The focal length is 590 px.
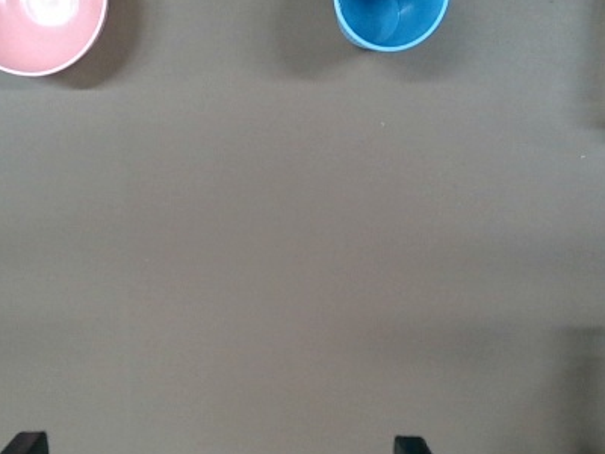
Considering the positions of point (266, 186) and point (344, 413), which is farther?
point (344, 413)

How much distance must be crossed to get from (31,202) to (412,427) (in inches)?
17.37

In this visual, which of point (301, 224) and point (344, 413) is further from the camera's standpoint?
point (344, 413)

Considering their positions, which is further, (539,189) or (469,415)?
(469,415)

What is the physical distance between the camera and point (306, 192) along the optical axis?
0.554 meters

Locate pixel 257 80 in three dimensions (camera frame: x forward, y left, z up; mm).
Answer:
(533, 41, 133)

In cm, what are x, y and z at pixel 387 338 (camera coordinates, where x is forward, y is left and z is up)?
(58.5, -8.4, -11.0)

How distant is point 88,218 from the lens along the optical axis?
550 mm

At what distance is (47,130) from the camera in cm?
53.3

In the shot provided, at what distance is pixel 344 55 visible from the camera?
53.3 centimetres

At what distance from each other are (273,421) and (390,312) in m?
0.165

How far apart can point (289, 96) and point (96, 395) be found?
357 millimetres

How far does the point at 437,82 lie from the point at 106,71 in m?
0.302

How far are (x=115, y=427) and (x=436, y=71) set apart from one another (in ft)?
1.548

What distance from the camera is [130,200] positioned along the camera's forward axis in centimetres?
54.8

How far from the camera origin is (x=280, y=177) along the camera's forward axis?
550 millimetres

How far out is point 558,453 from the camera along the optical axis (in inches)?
24.24

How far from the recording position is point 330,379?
0.590 metres

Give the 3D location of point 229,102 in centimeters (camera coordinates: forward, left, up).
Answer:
(53.5, 6.8, 11.4)

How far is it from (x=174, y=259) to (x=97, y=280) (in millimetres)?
80

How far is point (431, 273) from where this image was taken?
22.61 inches
